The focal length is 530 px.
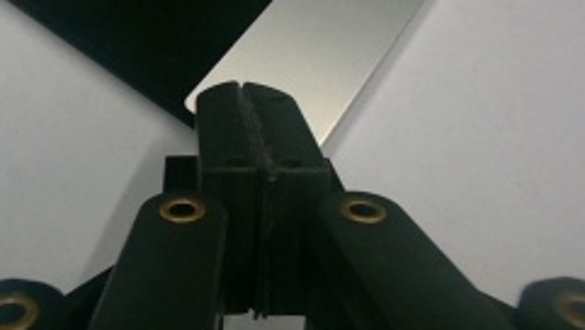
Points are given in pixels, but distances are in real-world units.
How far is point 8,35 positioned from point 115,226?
0.168ft

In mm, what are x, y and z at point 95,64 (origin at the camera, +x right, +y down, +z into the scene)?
(-44, -22, 111)

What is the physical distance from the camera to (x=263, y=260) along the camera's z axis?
8.1 cm

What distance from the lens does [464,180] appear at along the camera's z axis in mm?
124

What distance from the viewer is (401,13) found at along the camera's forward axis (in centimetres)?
14.0

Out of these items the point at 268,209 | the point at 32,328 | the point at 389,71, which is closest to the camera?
the point at 32,328

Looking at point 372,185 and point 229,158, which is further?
point 372,185

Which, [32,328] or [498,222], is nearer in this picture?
[32,328]

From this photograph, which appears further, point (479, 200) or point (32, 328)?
point (479, 200)

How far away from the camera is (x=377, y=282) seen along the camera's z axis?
6.4 centimetres

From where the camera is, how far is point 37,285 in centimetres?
5.9

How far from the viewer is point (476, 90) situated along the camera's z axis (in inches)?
5.32

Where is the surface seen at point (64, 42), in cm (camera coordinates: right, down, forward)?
(-5.1, -2.8, 11.1)

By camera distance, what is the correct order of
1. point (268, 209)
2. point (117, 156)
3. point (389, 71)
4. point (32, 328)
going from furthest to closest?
point (389, 71) → point (117, 156) → point (268, 209) → point (32, 328)

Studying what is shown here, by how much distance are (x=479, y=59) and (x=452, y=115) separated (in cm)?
2.0

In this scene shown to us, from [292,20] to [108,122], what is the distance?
0.172ft

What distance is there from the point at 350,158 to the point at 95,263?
0.190ft

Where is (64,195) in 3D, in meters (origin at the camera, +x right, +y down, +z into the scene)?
(-0.045, 0.006, 0.098)

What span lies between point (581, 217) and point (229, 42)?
0.288ft

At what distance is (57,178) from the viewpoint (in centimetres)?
9.9

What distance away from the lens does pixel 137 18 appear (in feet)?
0.388

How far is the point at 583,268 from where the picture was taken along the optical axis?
0.402ft
